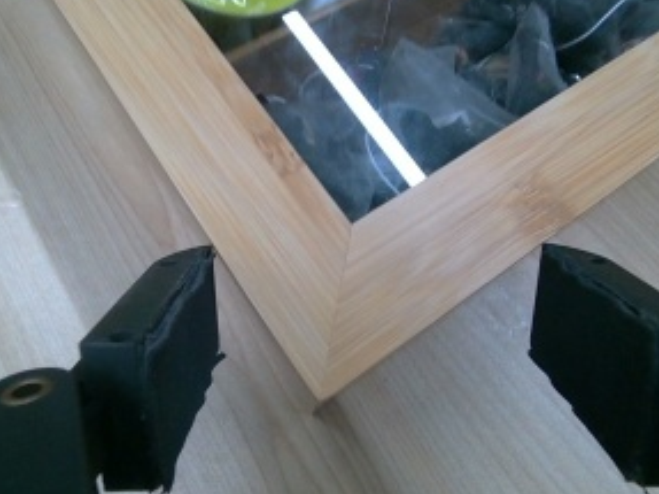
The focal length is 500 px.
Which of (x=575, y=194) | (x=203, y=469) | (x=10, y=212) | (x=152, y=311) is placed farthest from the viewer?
(x=10, y=212)

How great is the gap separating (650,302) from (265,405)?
0.398 feet

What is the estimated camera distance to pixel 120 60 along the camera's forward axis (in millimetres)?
119

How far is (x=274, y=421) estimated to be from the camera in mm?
163

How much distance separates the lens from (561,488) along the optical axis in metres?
0.163

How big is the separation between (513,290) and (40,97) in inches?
7.87

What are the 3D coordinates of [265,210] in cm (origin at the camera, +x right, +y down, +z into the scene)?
(-1.2, -0.7, 9.5)

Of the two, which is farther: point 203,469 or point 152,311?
point 203,469

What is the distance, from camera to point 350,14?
0.459 ft

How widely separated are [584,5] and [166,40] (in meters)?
0.120

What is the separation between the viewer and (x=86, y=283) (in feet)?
0.575

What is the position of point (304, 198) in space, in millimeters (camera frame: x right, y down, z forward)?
(-5, -9, 95)

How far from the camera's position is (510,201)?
99 mm

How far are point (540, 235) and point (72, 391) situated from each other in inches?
3.33

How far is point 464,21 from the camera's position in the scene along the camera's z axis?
154mm

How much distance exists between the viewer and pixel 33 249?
0.586 ft

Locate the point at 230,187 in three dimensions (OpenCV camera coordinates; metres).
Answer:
(-0.019, -0.012, 0.098)

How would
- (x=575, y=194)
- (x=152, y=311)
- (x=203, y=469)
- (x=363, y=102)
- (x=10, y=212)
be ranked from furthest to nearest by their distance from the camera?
(x=10, y=212) → (x=203, y=469) → (x=363, y=102) → (x=575, y=194) → (x=152, y=311)

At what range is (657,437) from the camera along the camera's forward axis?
0.070 metres

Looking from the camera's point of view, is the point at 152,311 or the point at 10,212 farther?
the point at 10,212

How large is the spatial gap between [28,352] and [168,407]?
0.122m

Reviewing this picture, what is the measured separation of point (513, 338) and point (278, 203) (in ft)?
0.390
